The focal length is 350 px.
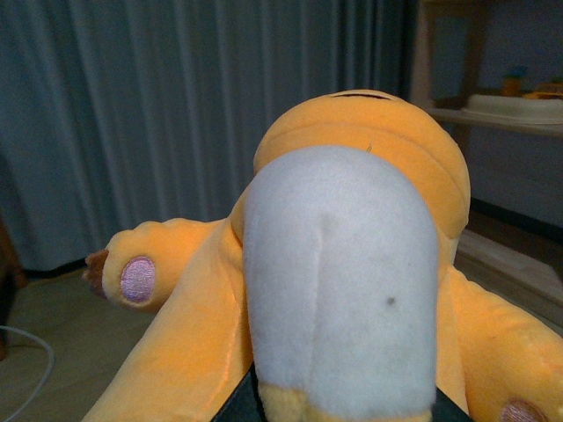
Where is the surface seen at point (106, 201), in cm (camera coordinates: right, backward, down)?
(-58.9, -117.3, -4.4)

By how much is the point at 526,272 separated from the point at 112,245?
40.52 inches

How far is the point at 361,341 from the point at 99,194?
1.26 metres

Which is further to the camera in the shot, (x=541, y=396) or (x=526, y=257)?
(x=526, y=257)

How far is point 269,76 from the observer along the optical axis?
122.4cm

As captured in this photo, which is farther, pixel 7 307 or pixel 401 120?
pixel 7 307

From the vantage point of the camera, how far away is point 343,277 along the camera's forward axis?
0.06 meters

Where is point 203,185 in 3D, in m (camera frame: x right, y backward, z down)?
(-0.288, -1.291, -0.107)

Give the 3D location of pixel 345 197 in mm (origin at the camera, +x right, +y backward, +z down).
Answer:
(13, -70, -4)

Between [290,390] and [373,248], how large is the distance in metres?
0.03

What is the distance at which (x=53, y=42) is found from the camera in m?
0.96

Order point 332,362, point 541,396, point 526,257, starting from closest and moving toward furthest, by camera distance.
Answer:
point 332,362 < point 541,396 < point 526,257

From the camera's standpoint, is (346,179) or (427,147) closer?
(346,179)

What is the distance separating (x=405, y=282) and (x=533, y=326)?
91 millimetres

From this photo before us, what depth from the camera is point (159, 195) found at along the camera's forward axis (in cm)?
123.8

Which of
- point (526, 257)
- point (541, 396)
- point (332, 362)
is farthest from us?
point (526, 257)

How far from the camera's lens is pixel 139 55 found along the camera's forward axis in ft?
3.47

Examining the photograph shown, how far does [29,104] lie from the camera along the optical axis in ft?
3.27

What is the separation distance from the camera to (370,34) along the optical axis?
4.163 ft

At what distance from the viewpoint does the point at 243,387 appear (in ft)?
0.22

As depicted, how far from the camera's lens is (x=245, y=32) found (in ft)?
3.76

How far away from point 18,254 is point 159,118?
24.89 inches

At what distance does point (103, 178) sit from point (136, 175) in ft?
0.34
